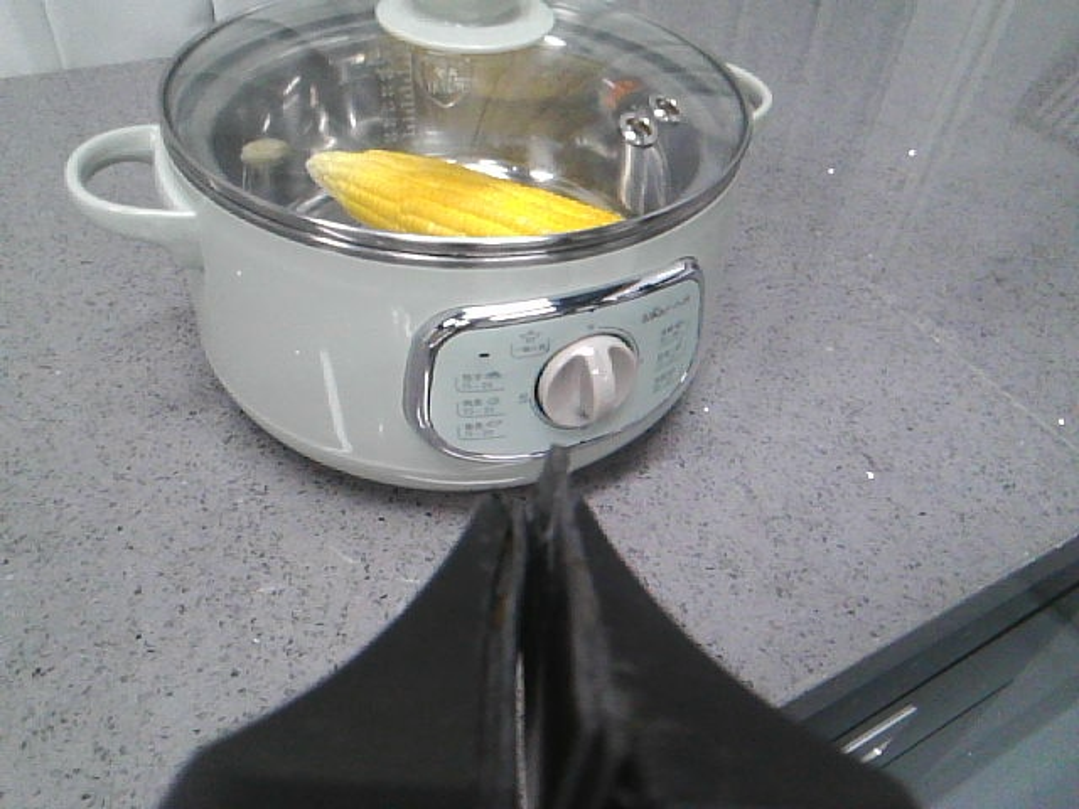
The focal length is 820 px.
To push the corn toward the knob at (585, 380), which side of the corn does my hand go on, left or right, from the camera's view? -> left
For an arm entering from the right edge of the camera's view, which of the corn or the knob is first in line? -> the knob
